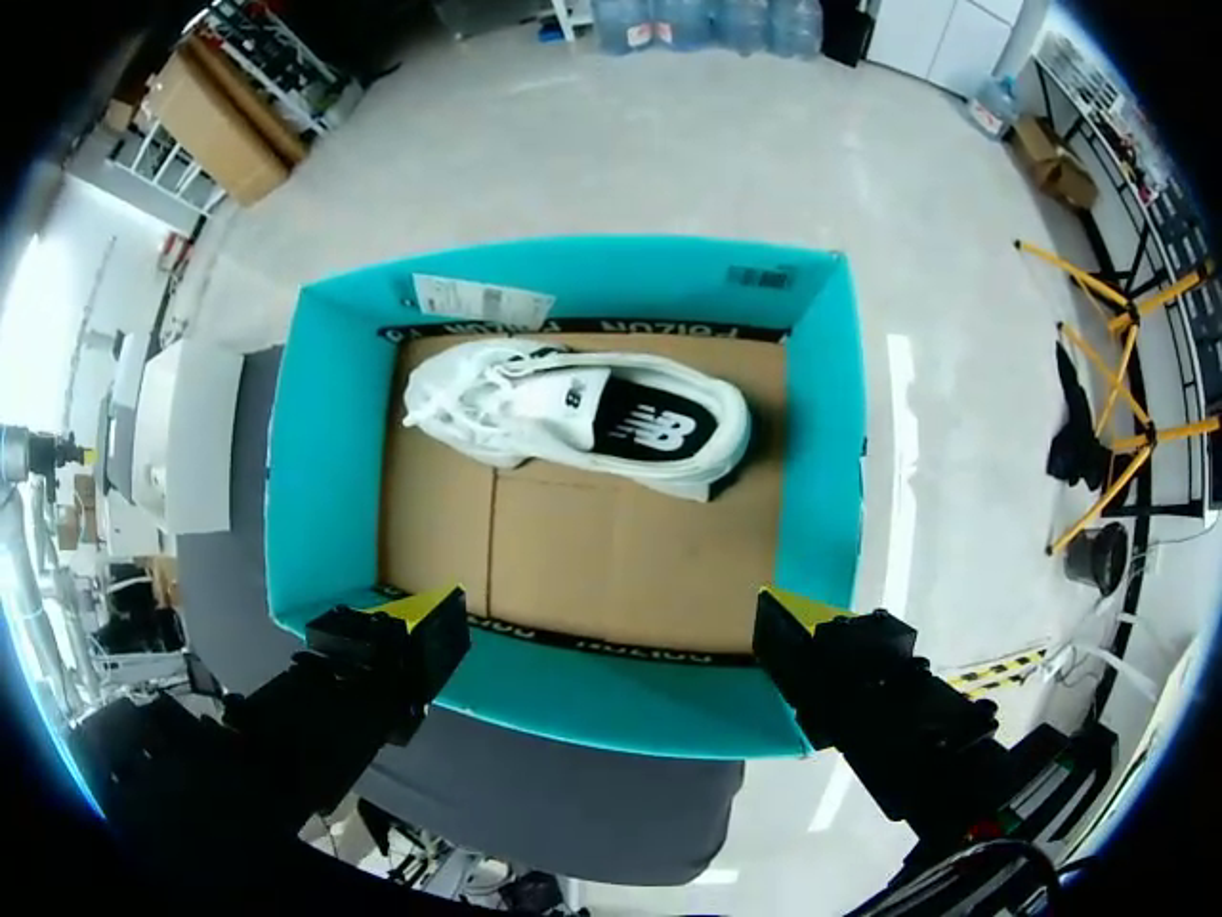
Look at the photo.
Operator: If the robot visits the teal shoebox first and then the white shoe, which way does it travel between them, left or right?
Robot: right
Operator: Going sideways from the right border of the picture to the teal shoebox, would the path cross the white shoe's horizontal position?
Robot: yes
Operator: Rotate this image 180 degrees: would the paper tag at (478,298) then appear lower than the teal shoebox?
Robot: yes
